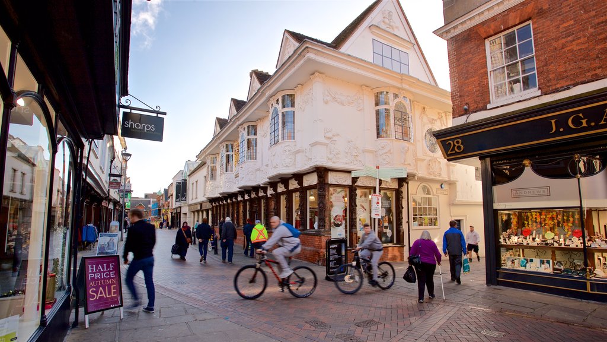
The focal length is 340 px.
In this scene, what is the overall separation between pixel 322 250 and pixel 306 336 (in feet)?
24.7

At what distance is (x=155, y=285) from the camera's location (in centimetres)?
880

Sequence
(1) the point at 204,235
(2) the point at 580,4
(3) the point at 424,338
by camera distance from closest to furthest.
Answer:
(3) the point at 424,338 < (2) the point at 580,4 < (1) the point at 204,235

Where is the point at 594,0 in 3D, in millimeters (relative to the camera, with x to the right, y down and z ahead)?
(6238, -3649, 7293)

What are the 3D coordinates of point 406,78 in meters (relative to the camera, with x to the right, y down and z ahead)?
(4.30, -3.85, 14.24)

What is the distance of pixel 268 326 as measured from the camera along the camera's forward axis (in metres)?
5.50

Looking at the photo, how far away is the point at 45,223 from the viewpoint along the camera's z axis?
4.10m

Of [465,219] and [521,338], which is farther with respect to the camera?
[465,219]

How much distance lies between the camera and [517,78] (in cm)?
866

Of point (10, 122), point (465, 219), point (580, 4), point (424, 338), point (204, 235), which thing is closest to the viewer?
point (10, 122)

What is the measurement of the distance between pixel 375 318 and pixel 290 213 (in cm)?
930

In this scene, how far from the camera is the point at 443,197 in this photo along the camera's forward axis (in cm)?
1611

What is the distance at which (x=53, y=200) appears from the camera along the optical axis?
4371mm

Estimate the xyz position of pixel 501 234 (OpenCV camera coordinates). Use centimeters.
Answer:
(506, 163, 872)

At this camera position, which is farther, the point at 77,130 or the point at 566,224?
the point at 566,224

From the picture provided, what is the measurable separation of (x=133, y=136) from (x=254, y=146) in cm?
1105

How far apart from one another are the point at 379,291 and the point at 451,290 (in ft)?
6.12

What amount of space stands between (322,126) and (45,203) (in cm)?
982

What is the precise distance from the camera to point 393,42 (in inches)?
621

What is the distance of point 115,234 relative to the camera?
11.4 meters

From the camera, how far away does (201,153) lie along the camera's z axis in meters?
30.3

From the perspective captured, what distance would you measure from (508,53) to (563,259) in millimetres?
5234

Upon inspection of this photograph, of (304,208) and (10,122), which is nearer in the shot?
(10,122)
